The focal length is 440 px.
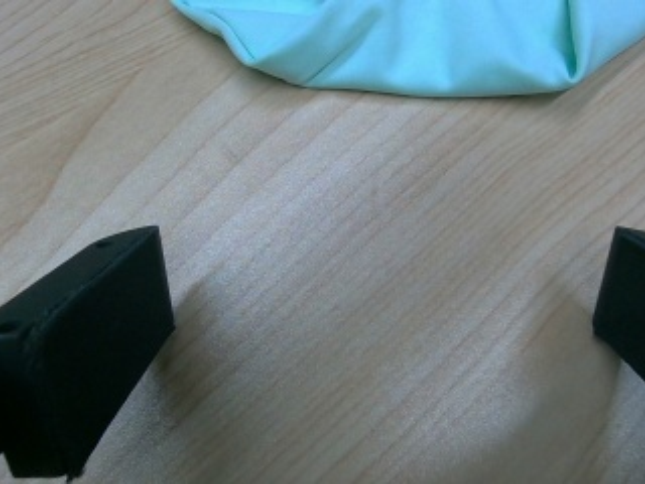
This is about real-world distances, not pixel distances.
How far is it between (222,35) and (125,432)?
0.338 ft

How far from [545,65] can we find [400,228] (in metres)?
0.060

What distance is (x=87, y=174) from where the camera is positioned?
115 millimetres

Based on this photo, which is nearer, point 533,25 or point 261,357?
point 261,357

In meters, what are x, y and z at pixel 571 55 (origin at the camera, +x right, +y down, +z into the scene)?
(0.068, -0.051, 0.114)

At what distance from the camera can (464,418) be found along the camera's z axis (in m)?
0.086

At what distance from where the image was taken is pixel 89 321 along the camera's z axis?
0.207ft

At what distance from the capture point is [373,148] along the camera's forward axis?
11.4 cm

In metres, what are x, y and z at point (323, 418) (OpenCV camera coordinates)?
(0.000, 0.036, 0.088)

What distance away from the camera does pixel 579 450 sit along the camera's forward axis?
83mm

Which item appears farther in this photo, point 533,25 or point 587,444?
point 533,25

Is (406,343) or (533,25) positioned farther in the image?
(533,25)

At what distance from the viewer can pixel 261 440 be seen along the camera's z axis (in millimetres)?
87

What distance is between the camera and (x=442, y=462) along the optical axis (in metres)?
0.084

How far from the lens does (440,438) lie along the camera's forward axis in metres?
0.085

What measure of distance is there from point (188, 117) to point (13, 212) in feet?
0.160

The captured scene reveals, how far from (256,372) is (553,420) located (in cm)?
6.1

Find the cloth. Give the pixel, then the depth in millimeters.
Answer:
(424, 47), 118 millimeters
